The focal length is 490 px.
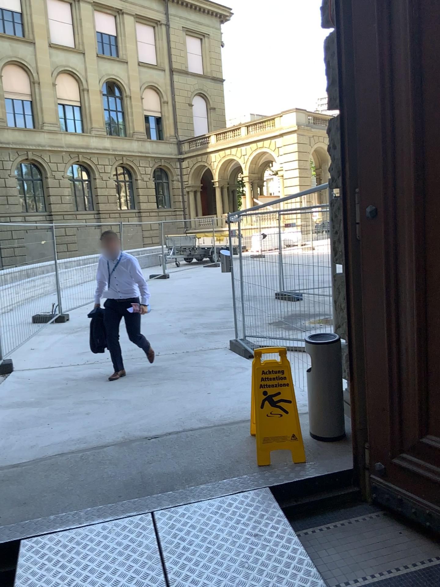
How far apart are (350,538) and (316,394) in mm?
878

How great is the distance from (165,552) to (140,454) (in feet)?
3.06

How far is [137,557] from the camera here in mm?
2088

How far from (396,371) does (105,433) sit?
2062mm

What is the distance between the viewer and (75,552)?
2.12 metres

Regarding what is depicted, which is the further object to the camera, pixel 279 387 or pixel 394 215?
pixel 279 387

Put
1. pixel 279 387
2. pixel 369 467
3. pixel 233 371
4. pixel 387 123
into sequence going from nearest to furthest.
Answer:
pixel 387 123 < pixel 369 467 < pixel 279 387 < pixel 233 371

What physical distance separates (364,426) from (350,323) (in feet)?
1.79

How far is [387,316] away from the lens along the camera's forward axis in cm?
228

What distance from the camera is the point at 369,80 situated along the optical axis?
2.19m

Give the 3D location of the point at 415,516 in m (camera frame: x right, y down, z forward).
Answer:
(0.93, 1.09, 2.32)

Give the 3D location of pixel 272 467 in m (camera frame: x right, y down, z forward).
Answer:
(0.30, 1.00, 2.71)

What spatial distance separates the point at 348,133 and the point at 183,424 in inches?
87.5

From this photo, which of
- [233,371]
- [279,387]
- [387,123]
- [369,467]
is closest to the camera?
[387,123]

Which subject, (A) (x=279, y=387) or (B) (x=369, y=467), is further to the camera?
(A) (x=279, y=387)

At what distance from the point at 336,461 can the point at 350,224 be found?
134 centimetres

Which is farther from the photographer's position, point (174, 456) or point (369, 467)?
point (174, 456)

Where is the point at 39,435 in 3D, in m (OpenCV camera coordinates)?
(-1.28, 1.05, 3.45)

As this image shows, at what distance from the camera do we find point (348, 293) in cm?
249

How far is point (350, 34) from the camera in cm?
225

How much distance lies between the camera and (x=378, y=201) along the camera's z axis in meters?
2.25

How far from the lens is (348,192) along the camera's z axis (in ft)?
7.93

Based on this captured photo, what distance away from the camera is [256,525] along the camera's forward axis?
7.34 feet
